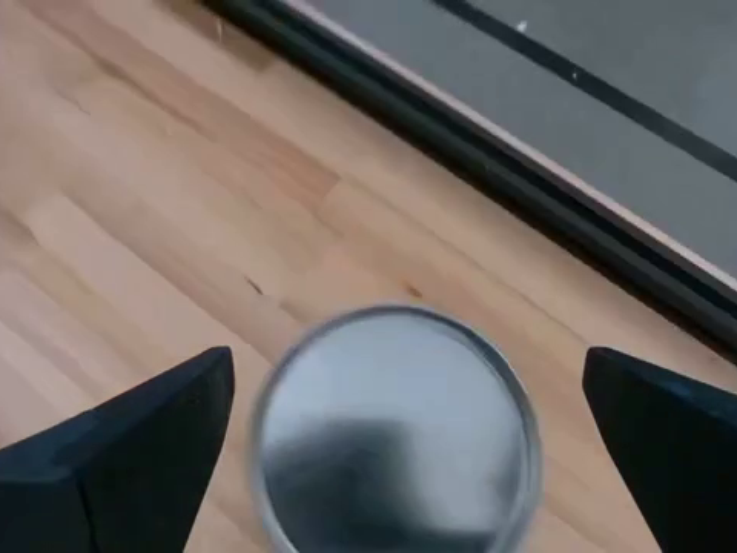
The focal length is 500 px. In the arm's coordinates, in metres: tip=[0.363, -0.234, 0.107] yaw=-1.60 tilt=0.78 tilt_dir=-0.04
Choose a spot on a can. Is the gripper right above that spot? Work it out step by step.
Can: pixel (395, 450)
Where the gripper would land: (387, 435)
Gap right in the image ≈ 0.004 m
Gap up in the image ≈ -0.006 m
Image right, in the arm's axes = (cos(yaw), sin(yaw)) = (cos(-1.60), sin(-1.60)) = (-0.029, -1.000)
Image up, in the arm's axes = (-sin(yaw), cos(yaw)) = (1.000, -0.029)
Move = gap right * image right + gap up * image up = 0.004 * (-0.029, -1.000) + (-0.006) * (1.000, -0.029) = (-0.006, -0.004) m
Target = tip + move = (0.363, -0.234) + (-0.006, -0.004) = (0.357, -0.238) m
Length of the move = sqrt((-0.006)^2 + (-0.004)^2) = 0.007 m
Lined up (within 0.02 m)? 0.007 < 0.02, so yes
